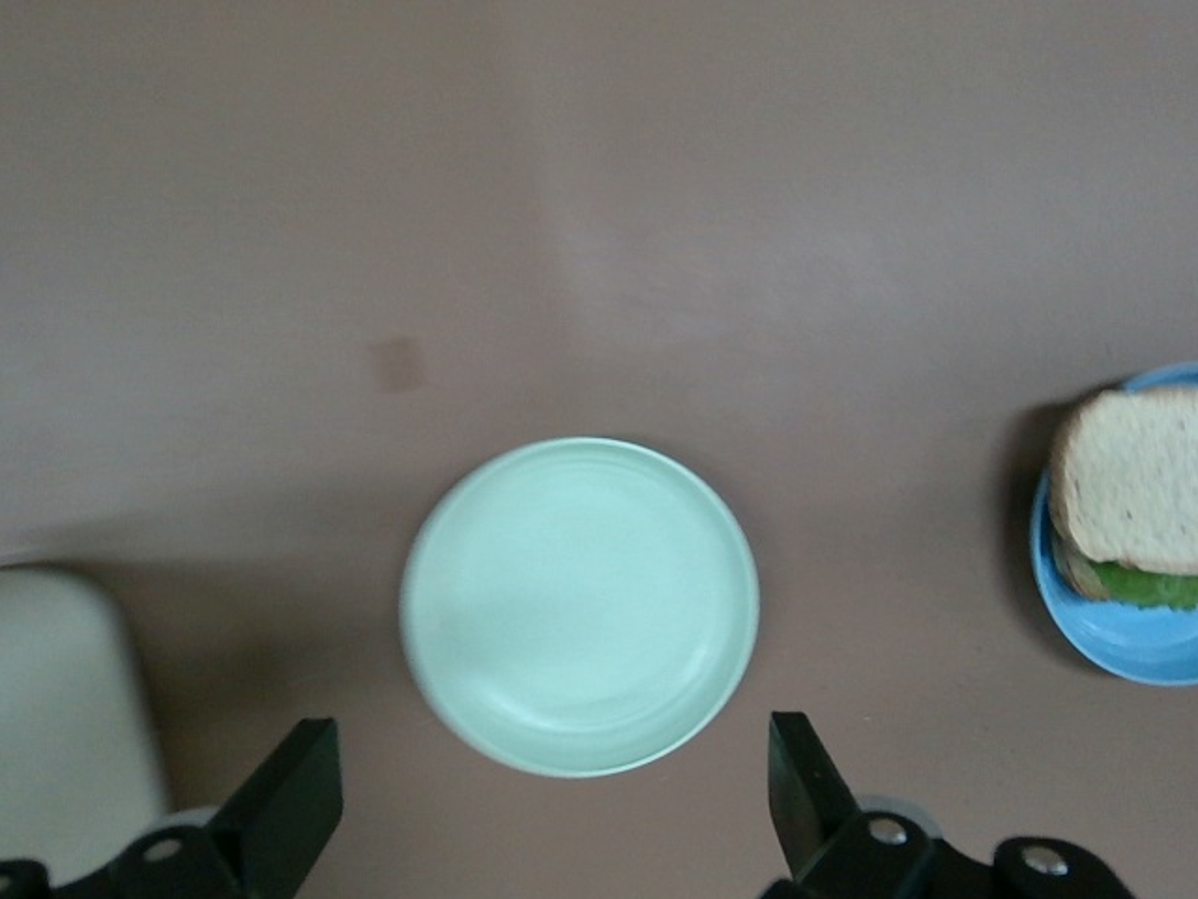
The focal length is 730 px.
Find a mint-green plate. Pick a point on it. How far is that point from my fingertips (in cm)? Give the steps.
Where the fingertips would meet: pixel (559, 731), depth ≈ 16.4 cm
Mint-green plate: pixel (581, 594), depth ≈ 43.0 cm
Ahead = object depth - fingertip depth = 43.0 - 16.4 = 26.6 cm
Right of the fingertips ≈ -0.4 cm
Down from the fingertips ≈ 1.9 cm
Straight-line distance = √(ahead² + right² + down²) = √(26.6² + (-0.4)² + 1.9²) = 26.7 cm
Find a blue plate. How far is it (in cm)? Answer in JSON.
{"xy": [1142, 645], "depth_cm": 45.8}
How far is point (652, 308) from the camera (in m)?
0.424
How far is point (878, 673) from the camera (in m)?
0.459
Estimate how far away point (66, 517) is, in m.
0.408
